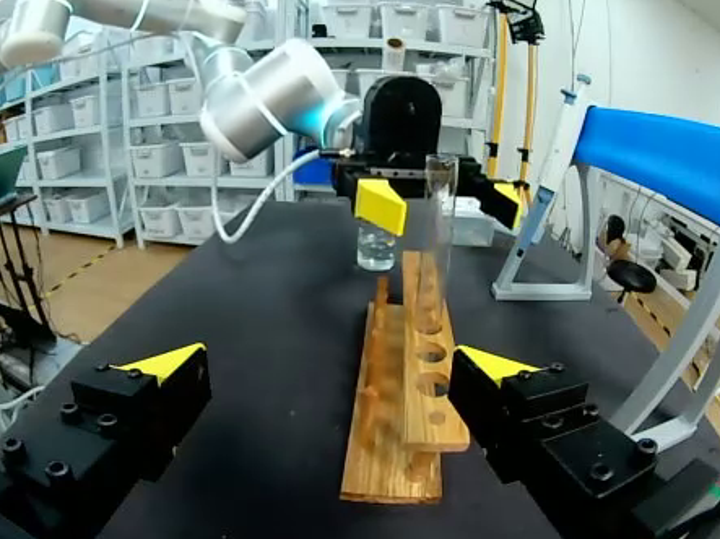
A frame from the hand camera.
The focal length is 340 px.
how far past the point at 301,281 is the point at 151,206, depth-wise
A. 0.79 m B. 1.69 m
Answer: B.
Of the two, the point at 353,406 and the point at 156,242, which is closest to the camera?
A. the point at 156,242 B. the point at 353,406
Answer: B.
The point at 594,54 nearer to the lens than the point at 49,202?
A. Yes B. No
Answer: A.
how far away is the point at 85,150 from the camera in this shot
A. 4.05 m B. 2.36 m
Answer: B.
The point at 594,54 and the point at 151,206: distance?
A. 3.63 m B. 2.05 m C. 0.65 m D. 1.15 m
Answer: A.
